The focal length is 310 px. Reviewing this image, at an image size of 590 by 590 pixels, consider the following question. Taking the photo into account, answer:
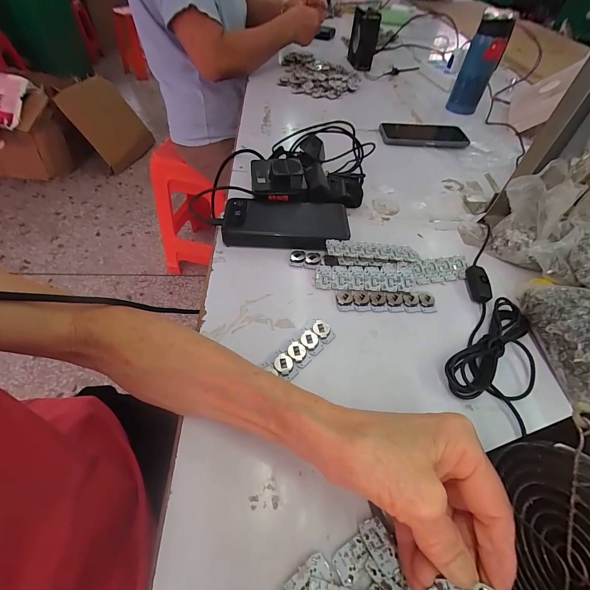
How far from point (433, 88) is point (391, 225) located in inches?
24.83

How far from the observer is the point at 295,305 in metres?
0.328

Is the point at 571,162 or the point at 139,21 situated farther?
the point at 139,21

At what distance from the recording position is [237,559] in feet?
0.631

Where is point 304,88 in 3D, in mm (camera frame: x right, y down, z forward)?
(22, -490, 751)

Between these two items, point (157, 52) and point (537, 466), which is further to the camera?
point (157, 52)

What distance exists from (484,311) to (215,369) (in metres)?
0.294

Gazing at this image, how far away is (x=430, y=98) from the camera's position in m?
0.821

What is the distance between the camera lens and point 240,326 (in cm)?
30.6

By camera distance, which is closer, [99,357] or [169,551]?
[169,551]

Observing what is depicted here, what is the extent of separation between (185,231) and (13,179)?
122.6 cm

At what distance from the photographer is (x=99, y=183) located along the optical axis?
1.941m

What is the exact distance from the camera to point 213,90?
2.637 ft

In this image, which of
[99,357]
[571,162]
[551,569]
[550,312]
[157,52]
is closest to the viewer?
[551,569]

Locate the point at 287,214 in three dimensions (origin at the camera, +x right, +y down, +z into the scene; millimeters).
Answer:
(-10, -103, 400)

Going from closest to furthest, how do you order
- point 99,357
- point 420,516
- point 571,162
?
point 420,516, point 99,357, point 571,162

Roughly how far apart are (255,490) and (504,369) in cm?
24.2

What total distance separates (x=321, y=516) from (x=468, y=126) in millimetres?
808

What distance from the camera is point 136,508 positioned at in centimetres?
32.4

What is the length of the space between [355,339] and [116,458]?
0.985ft

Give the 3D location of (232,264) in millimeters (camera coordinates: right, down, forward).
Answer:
(-74, -35, 362)

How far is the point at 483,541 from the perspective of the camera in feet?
0.537

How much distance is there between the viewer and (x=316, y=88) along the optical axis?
0.759 meters
